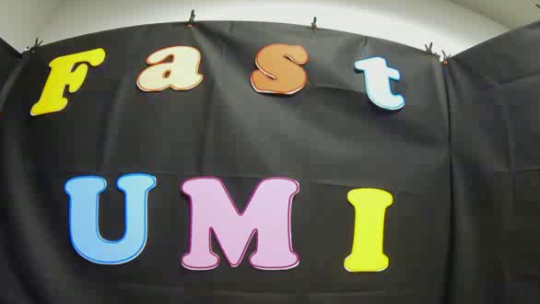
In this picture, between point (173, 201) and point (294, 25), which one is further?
point (294, 25)

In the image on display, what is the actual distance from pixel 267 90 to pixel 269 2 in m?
0.663

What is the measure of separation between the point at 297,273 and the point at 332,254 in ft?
0.438

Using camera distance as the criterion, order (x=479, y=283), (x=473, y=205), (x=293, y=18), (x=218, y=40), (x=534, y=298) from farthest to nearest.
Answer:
(x=293, y=18)
(x=218, y=40)
(x=473, y=205)
(x=479, y=283)
(x=534, y=298)

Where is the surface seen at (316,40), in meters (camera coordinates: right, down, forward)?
(0.180, -0.559, 1.192)

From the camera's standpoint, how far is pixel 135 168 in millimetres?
897

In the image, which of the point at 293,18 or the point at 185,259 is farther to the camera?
the point at 293,18

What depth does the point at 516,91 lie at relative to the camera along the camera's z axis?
825 mm

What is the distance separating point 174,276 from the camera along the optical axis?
79.9 cm

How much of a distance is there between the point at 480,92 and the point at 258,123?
0.930 m

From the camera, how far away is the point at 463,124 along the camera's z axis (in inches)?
41.69

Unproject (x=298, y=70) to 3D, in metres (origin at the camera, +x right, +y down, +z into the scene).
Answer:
(0.099, -0.367, 1.115)

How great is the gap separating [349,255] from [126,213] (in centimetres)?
74.2

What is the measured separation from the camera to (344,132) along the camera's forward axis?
1.042 meters

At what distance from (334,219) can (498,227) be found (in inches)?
23.35

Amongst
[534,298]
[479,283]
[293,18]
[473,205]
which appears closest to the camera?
[534,298]

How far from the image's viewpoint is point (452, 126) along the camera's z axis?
1.110m

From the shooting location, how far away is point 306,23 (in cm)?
128.0

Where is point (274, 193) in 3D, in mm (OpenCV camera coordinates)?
(13, 149, 926)

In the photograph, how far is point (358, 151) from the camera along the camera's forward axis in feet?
3.344

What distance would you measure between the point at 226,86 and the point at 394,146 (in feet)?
2.188

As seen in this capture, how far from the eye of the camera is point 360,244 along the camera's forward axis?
89.6 centimetres

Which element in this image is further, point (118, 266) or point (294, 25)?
point (294, 25)
